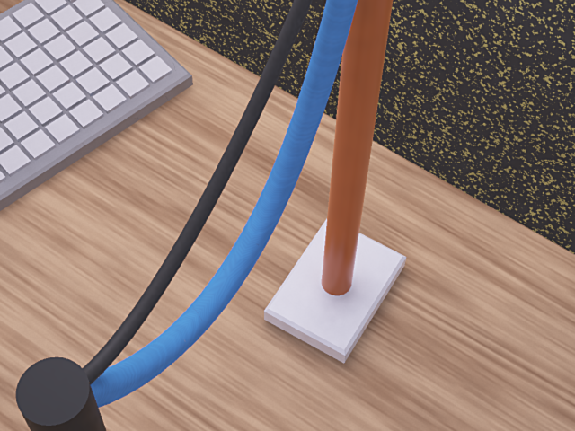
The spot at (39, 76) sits 29 inches from the camera.
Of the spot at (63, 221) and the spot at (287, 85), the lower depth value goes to the spot at (63, 221).
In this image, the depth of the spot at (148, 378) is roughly 16 inches.
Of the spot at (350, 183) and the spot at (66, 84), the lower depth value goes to the spot at (350, 183).
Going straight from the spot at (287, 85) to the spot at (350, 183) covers 22 inches.
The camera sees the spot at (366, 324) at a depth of 25 inches.
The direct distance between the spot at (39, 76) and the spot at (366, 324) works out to 11 inches.
